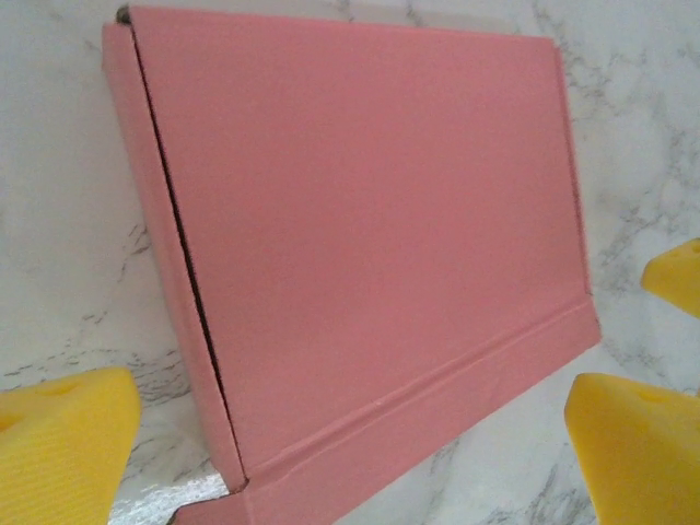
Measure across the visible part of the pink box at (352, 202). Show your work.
Actual size ≈ 15.8 cm
Endpoints: (327, 22), (391, 480)
Size in the image = √((391 − 327)² + (480 − 22)²) = 462 px
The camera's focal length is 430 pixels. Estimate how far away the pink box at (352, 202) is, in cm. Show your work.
Depth = focal length × actual size / size in the image = 430 × 15.8 / 462 = 14.7 cm
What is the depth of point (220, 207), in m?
0.119
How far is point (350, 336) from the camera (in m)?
0.143
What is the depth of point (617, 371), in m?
0.305
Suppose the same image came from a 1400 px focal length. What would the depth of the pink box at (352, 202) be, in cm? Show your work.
Depth = focal length × actual size / size in the image = 1400 × 15.8 / 462 = 47.9 cm
